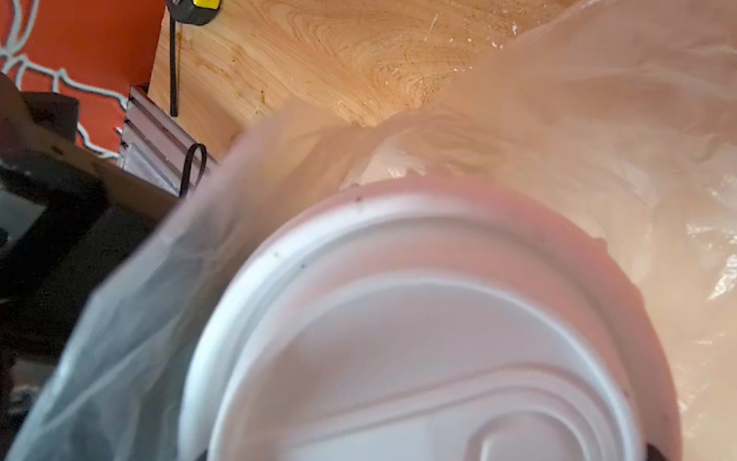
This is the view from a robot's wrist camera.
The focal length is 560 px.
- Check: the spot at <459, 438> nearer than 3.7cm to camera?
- Nope.
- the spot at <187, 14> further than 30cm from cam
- Yep.
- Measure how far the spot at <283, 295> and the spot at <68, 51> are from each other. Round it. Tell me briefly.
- Around 70cm.
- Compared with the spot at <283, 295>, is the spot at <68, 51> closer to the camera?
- Nope.
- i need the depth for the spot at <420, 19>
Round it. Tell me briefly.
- The spot at <420, 19> sits about 41cm away.
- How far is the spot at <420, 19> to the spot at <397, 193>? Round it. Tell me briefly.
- approx 35cm
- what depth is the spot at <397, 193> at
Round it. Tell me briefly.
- Depth: 9cm.
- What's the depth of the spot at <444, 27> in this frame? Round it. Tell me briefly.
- I'd say 40cm.
